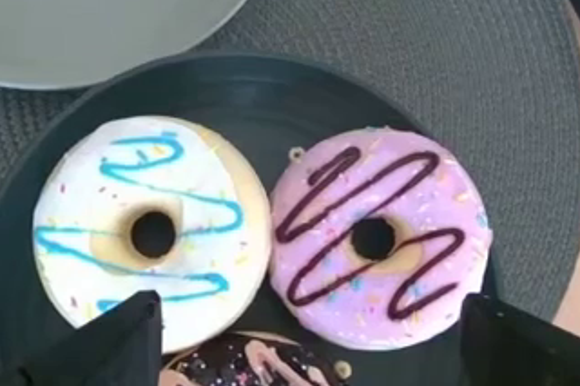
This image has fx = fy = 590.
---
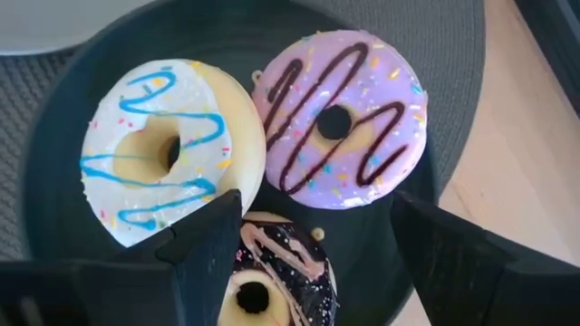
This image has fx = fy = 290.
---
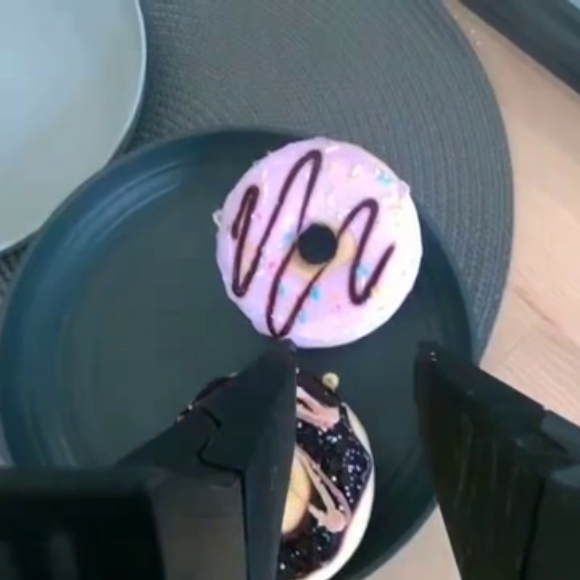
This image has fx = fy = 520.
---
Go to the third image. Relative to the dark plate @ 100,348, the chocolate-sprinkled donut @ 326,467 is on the right in the image.
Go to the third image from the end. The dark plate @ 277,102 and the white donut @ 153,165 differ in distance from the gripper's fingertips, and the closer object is the white donut.
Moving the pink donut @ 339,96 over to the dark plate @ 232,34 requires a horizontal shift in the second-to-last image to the left.
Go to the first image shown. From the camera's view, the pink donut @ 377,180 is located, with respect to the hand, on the right.
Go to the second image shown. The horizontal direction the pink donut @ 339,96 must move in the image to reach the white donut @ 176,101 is left.
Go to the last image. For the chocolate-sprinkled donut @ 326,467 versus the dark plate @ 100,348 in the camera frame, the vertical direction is down.
